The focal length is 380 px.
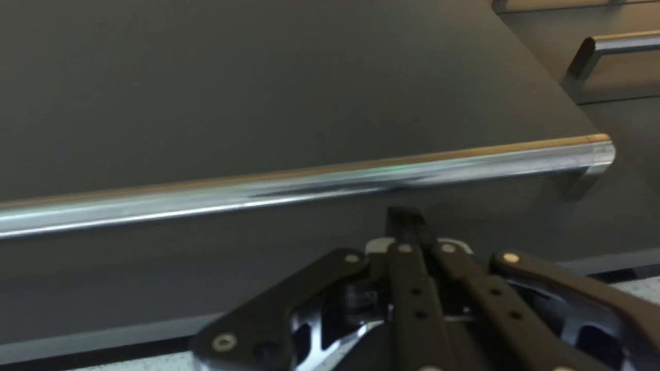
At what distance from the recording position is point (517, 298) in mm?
94

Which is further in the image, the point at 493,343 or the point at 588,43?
the point at 588,43

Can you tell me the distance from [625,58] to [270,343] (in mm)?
423

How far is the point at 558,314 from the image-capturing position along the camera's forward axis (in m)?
0.10

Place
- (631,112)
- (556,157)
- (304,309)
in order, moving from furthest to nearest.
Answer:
(631,112)
(556,157)
(304,309)

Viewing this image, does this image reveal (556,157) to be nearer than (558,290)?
No

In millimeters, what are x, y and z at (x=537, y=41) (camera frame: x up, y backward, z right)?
(148, -386, 208)

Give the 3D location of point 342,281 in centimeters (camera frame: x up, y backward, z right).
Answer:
(-2.7, -11.0, 0.3)

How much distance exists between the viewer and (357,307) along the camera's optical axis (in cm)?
12.4

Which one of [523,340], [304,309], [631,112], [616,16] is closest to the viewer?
[523,340]

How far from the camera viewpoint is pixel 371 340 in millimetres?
88

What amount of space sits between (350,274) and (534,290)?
5.3cm

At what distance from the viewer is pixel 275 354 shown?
88 millimetres

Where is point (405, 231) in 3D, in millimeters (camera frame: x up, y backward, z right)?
(-16, -140, 27)

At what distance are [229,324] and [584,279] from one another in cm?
9.9

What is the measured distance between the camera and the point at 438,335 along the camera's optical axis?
0.255 feet

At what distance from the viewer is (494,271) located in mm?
116

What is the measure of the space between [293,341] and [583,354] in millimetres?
61

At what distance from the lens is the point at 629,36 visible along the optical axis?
1.053 feet

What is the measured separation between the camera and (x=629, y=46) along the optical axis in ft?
1.06

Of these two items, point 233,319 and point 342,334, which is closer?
point 233,319
